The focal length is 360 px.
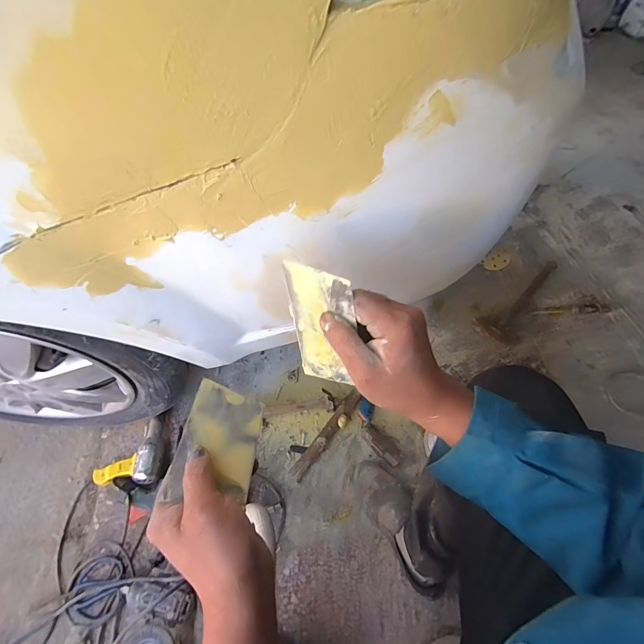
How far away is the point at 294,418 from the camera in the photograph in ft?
2.980

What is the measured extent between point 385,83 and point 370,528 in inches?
32.45

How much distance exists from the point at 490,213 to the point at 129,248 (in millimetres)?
432

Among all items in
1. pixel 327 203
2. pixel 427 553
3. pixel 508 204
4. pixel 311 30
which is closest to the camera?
pixel 311 30

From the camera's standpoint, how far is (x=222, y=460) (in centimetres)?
34.4

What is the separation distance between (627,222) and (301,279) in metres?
1.541

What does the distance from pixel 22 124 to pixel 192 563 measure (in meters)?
0.354

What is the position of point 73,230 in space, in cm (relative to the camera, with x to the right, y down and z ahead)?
(-24.5, -9.0, 35.0)

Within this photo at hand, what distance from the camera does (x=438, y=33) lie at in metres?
0.264

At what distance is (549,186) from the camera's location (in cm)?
143.0

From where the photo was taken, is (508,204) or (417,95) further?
(508,204)

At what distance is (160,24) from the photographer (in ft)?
0.744

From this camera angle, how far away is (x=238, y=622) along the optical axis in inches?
10.43

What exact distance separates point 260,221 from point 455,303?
0.861 m

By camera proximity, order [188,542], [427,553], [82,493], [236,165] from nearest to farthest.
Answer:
1. [188,542]
2. [236,165]
3. [427,553]
4. [82,493]

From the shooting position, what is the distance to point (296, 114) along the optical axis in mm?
290

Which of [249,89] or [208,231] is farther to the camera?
[208,231]

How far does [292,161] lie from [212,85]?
0.087 metres

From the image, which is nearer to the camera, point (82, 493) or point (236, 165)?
point (236, 165)

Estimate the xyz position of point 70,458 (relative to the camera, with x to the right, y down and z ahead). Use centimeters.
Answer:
(-61.1, 33.1, 86.4)

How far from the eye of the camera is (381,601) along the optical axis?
2.375 feet

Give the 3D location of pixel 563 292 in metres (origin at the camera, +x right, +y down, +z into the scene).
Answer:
(0.775, -0.095, 1.139)

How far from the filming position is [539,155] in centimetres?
39.5
